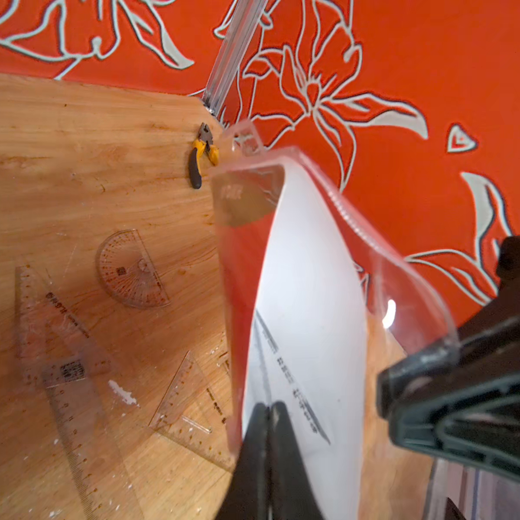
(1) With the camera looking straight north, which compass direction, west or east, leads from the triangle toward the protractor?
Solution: east
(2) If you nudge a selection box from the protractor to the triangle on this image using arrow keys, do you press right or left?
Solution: left
